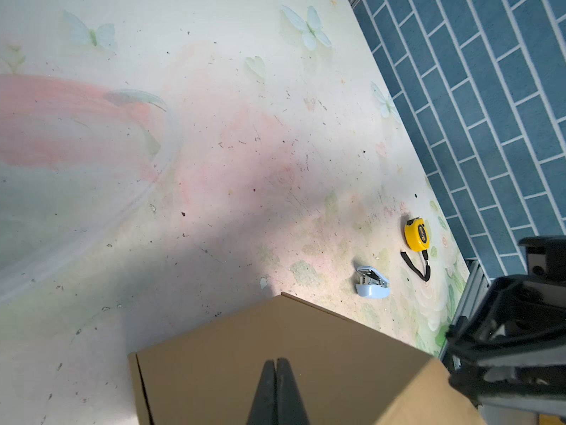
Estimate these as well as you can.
### Tell me the distance between the spot at pixel column 533, row 274 and the spot at pixel column 51, row 386. (in centimeters) Return JSON.
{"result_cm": 32.2}

### what is distance between the spot at pixel column 427, row 236 and the spot at pixel column 230, row 175
(in centimeters) Return JSON.
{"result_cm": 40.8}

### Work out whether the spot at pixel column 205, row 59 or the spot at pixel column 106, row 79 is the more distant one. Return JSON.
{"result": "spot at pixel column 205, row 59"}

### If I'm looking through this camera, how far away is the spot at pixel column 533, row 274 in centimeters? Return JSON.
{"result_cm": 14.4}

### Which is the more faraway one, the spot at pixel column 427, row 236 or the spot at pixel column 84, row 410? Return JSON.
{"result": "spot at pixel column 427, row 236"}

### Can you estimate how far the spot at pixel column 84, row 410 is from the spot at pixel column 205, row 59 in centimeters? Return JSON.
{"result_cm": 35.3}

